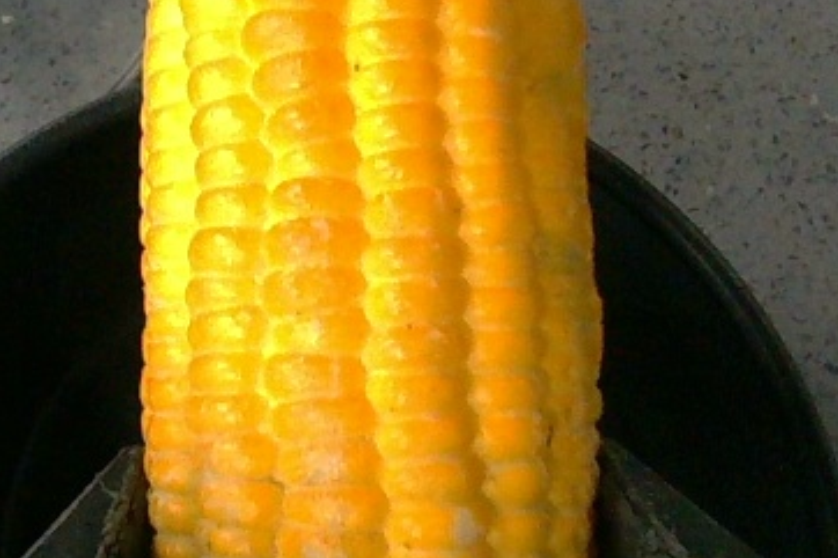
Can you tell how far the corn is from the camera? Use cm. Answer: approx. 8.3 cm
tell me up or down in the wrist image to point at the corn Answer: up
